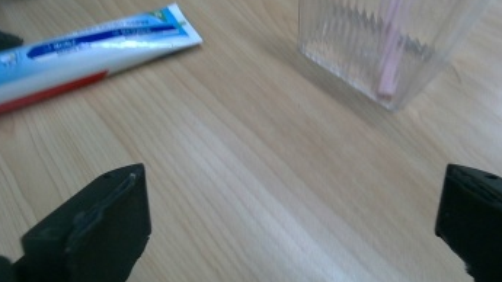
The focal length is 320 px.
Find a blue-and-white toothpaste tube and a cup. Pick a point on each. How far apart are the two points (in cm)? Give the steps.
Blue-and-white toothpaste tube: pixel (15, 77), depth ≈ 22.0 cm
Cup: pixel (381, 31), depth ≈ 19.3 cm
Difference in the image plane ≈ 24.8 cm
Depth difference = 22.0 - 19.3 = 2.7 cm
Straight-line distance = sqrt(difference in the image plane^2 + depth difference^2) = sqrt(24.8^2 + 2.7^2) = 24.9 cm
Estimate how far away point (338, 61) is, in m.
0.24
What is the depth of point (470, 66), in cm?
25.2
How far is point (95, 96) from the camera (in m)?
0.24
